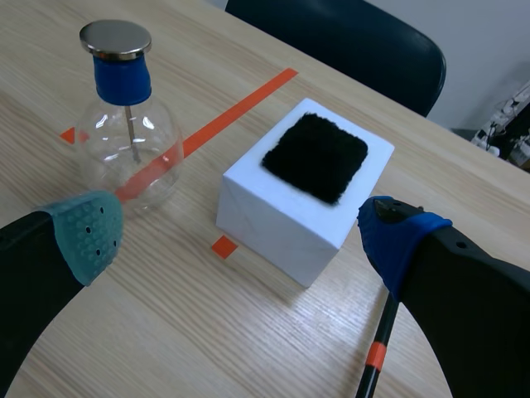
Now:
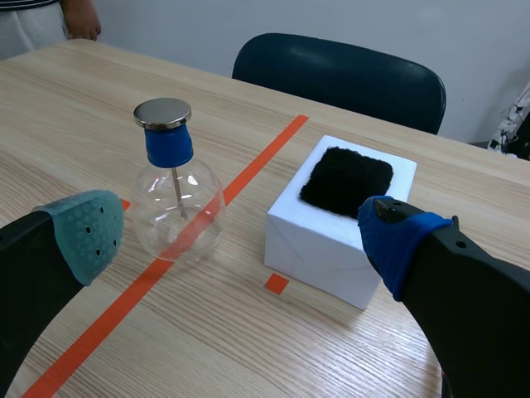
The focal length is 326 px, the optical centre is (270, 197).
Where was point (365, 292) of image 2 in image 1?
[312, 271]
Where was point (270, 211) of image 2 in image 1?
[227, 173]
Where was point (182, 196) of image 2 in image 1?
[134, 140]
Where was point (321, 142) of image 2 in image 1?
[301, 105]
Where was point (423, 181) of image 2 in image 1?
[399, 164]
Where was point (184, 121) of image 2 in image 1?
[141, 54]
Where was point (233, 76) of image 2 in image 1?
[227, 9]
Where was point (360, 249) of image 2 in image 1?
[315, 231]
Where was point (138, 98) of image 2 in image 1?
[113, 12]
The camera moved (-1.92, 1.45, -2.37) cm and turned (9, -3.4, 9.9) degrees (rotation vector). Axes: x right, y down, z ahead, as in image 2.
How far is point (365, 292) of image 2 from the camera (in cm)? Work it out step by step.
Match in image 1: (312, 271)
Lens distortion: small
With the camera's turn undone = (312, 271) rotated by (-9, 3.4, -9.9) degrees = (352, 317)
Parallax in y = 317 - 292 = 25 px
Pixels from centre = 317 - 197 = 120 px
Depth = (focal length * move down - pixels from centre * move ahead) / parallax = (326 * 1.45 - 120 * (-2.37)) / 25 = (472.7 - (-284.4)) / 25 = 757.1 / 25 = 30.3 cm
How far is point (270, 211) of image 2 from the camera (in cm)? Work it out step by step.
Match in image 1: (227, 173)
Lens distortion: small
With the camera's turn undone = (227, 173) rotated by (-9, 3.4, -9.9) degrees = (247, 230)
Parallax in x = 247 - 270 = -23 px
Pixels from centre = 247 - 270 = -23 px
Depth = (focal length * move right - pixels from centre * move ahead) / parallax = (326 * (-1.92) - (-23) * (-2.37)) / (-23) = (-625.92 - 54.51) / (-23) = -680.43 / (-23) = 29.6 cm
